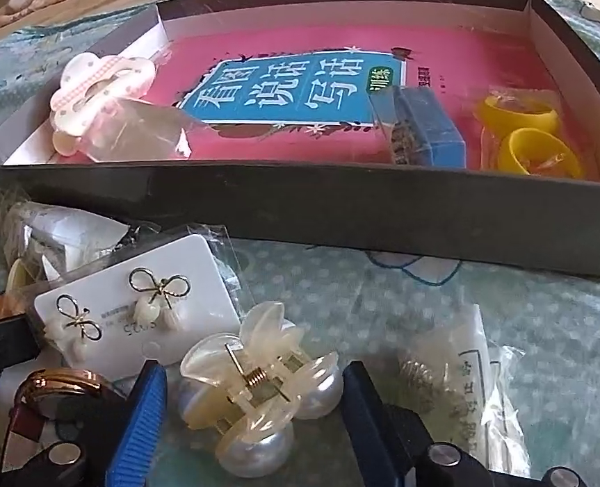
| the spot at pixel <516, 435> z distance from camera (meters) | 0.089 |
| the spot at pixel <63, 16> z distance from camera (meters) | 0.574 |
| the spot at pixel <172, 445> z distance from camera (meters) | 0.112 |
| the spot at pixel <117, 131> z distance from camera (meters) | 0.188 |
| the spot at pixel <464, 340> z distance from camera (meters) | 0.107 |
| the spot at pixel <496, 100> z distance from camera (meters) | 0.172 |
